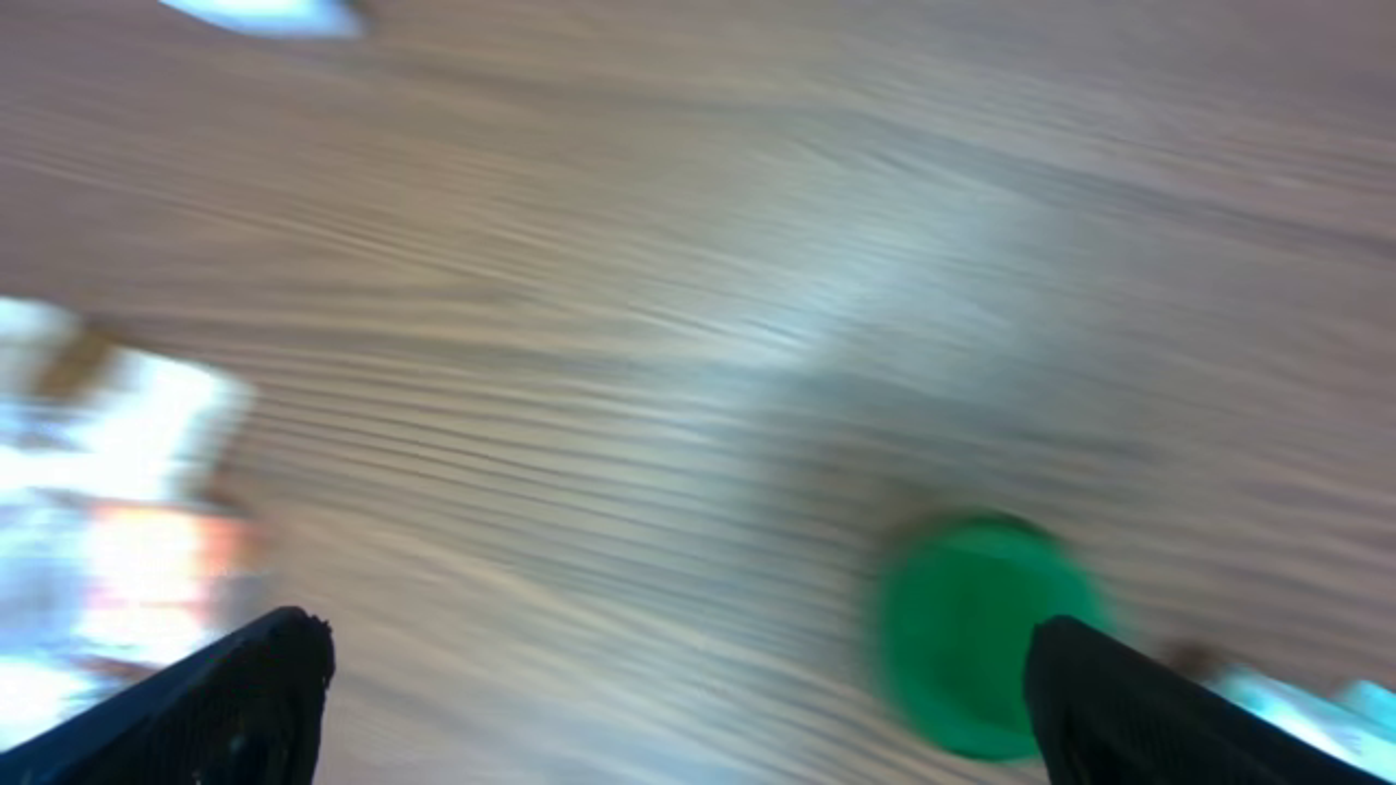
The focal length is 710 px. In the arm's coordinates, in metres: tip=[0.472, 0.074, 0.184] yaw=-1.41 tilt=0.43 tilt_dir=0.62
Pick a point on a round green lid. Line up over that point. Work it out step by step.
Round green lid: pixel (987, 578)
Spot straight below the gripper: (790, 456)
Error right in the picture ≈ 0.060 m
Error up in the picture ≈ -0.021 m
Picture right, in the arm's axes = (cos(yaw), sin(yaw)) = (cos(-1.41), sin(-1.41)) = (0.160, -0.987)
Picture up, in the arm's axes = (-sin(yaw), cos(yaw)) = (0.987, 0.160)
Move = error right × picture right + error up × picture up = 0.060 × (0.160, -0.987) + (-0.021) × (0.987, 0.160) = (-0.011, -0.063) m
New position = tip + move = (0.472, 0.074) + (-0.011, -0.063) = (0.461, 0.011) m
Length of the move = √((-0.011)² + (-0.063)²) = 0.064 m
Already lined up (within 0.02 m)? 0.064 ≥ 0.02, so no
